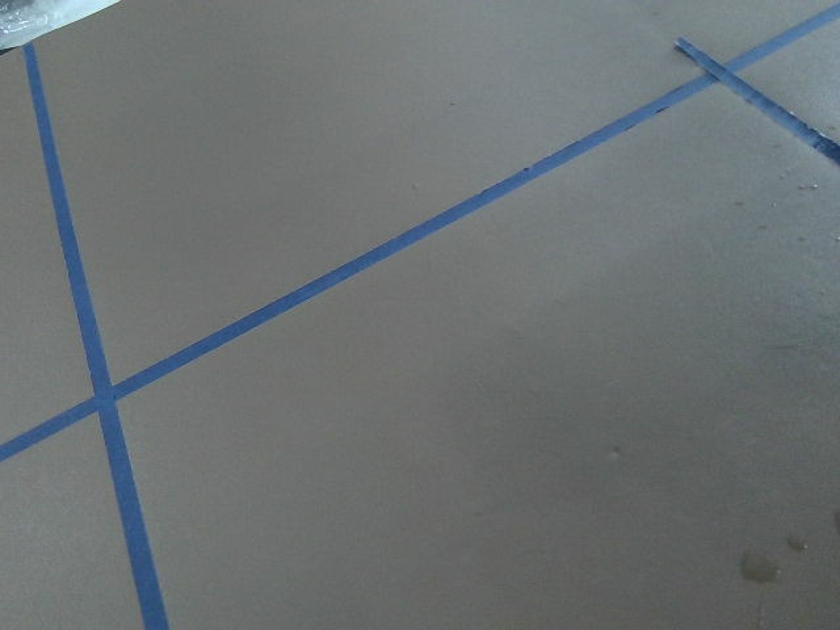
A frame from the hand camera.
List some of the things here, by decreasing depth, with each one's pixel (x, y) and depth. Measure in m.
- blue tape strip: [813, 137]; 0.335 m
- blue tape strip: [87, 408]; 0.328 m
- blue tape strip: [148, 591]; 0.272 m

